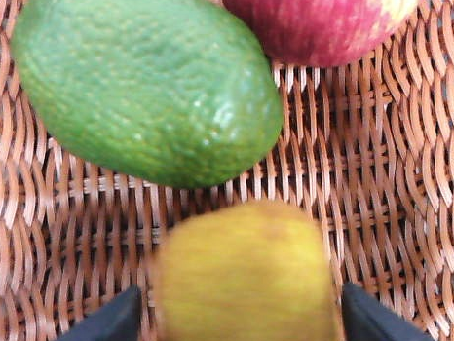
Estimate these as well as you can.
<question>Could you tell me how far to the left or right the green fruit at pixel x=143, y=77 is from the fingers?</question>
<answer>2.7 centimeters left</answer>
<question>How much approach distance remains between the fingertips and the green fruit at pixel x=143, y=77?</question>
<answer>approx. 1.4 centimeters</answer>
<question>tool tip to the red-yellow apple at pixel x=323, y=0, in tool frame</question>
<answer>2.1 centimeters right, 7.7 centimeters up and 2.5 centimeters forward</answer>
<question>How far is the yellow-brown fruit at pixel x=245, y=312 from where the picture was taken?</question>
<answer>approx. 10.9 centimeters</answer>
